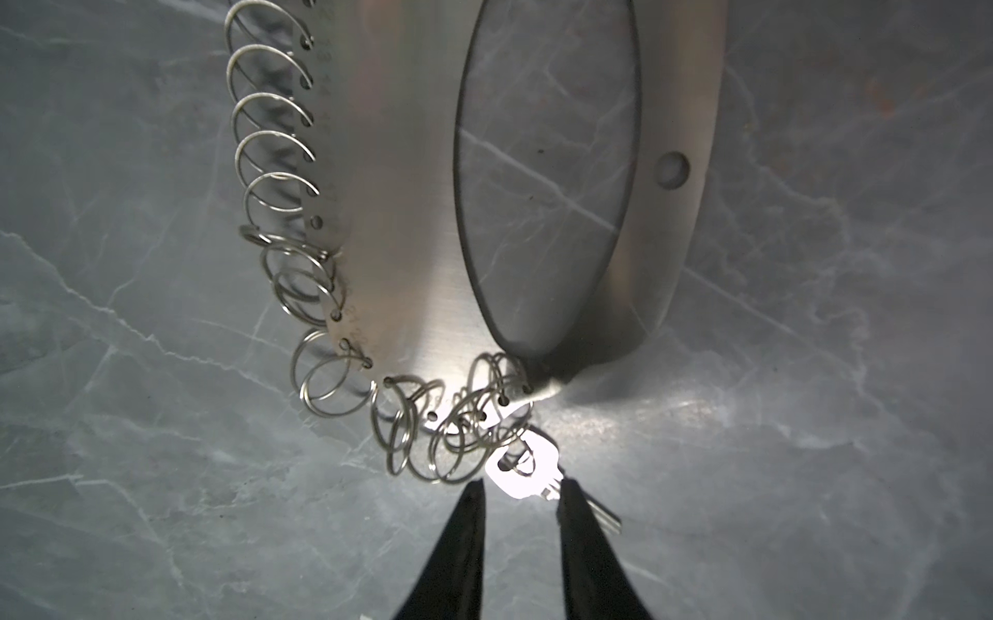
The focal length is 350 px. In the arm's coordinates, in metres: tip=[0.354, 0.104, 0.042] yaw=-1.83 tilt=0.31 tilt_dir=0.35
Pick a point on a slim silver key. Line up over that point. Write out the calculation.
Slim silver key: at (536, 476)
Where the gripper would land: (530, 433)
Error right in the image ≈ 0.002 m
Error up in the image ≈ -0.016 m
Image right, in the arm's axes = (cos(yaw), sin(yaw)) = (cos(-1.83), sin(-1.83)) = (-0.256, -0.967)
Image up, in the arm's axes = (-sin(yaw), cos(yaw)) = (0.967, -0.256)
Move = error right × image right + error up × image up = 0.002 × (-0.256, -0.967) + (-0.016) × (0.967, -0.256) = (-0.016, 0.002) m
Goal = tip + move = (0.354, 0.104) + (-0.016, 0.002) = (0.338, 0.106) m
Distance to move = √((-0.016)² + 0.002²) = 0.016 m
Already lined up (within 0.02 m)? 0.016 < 0.02, so yes
